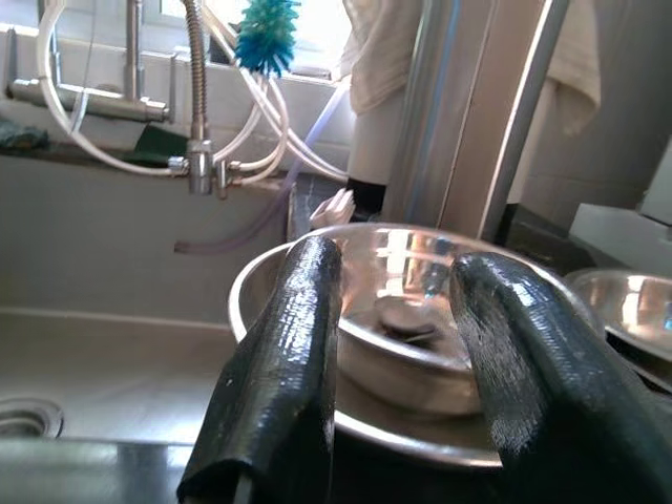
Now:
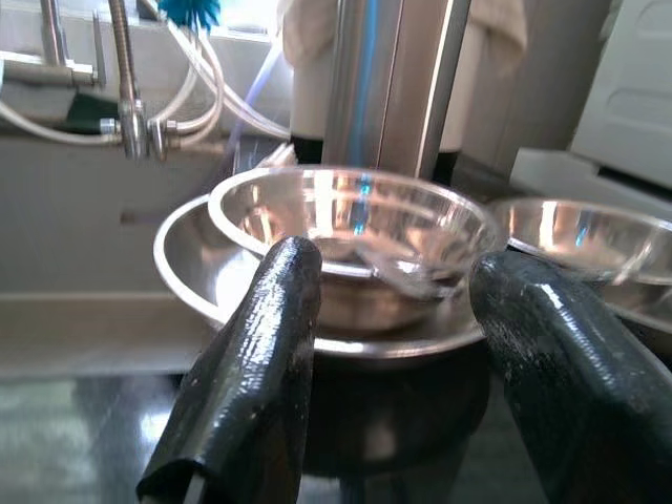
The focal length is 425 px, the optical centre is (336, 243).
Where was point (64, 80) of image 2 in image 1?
[138, 115]
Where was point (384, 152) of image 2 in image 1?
[448, 206]
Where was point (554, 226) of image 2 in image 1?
[640, 304]
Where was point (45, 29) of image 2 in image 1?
[127, 68]
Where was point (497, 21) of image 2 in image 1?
[569, 78]
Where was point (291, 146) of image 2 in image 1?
[350, 191]
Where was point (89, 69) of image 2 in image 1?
[162, 106]
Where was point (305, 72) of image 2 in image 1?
[368, 119]
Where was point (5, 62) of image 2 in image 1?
[89, 96]
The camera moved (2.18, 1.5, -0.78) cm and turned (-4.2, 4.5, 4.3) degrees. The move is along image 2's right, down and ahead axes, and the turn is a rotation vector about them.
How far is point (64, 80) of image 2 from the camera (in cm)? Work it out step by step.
In image 1: (138, 115)
Lens distortion: small
With the camera's turn undone = (138, 115) rotated by (4.2, -4.5, -4.3) degrees = (79, 92)
Shift in x = 79 - 64 = 15 px
Pixels from centre = 79 - 336 = -257 px
Depth = (focal length × move right - pixels from centre × move ahead) / shift = (425 × 2.18 - (-257) × (-0.78)) / 15 = (926.5 - 200.46) / 15 = 726.04 / 15 = 48.4 cm
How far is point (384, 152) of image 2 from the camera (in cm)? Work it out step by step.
In image 1: (448, 206)
Lens distortion: small
With the camera's turn undone = (448, 206) rotated by (4.2, -4.5, -4.3) degrees = (410, 168)
Shift in x = 410 - 384 = 26 px
Pixels from centre = 410 - 336 = 74 px
Depth = (focal length × move right - pixels from centre × move ahead) / shift = (425 × 2.18 - 74 × (-0.78)) / 26 = (926.5 - (-57.72)) / 26 = 984.22 / 26 = 37.9 cm
